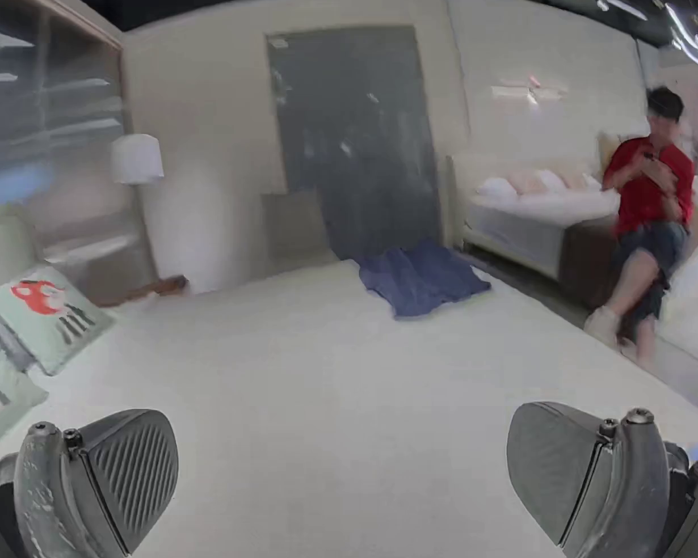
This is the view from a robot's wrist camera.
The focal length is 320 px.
pixel 419,102 vs pixel 507,218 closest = Pixel 507,218.
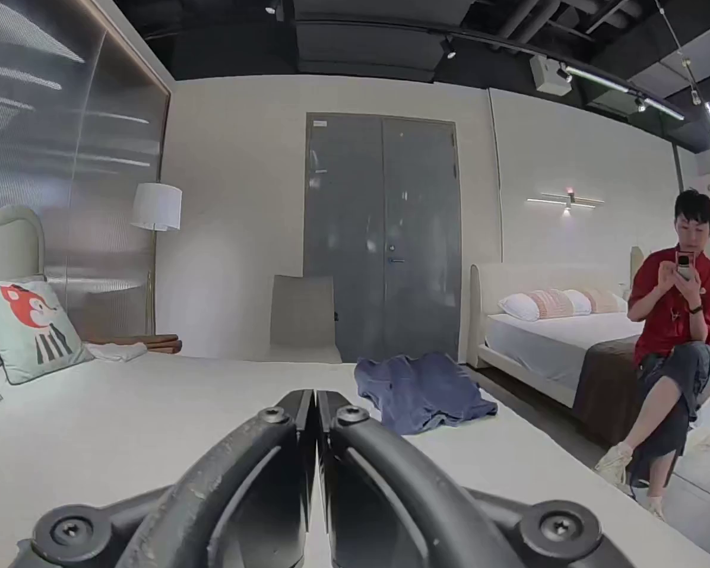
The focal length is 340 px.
pixel 73,259 vs pixel 129,71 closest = Pixel 73,259.
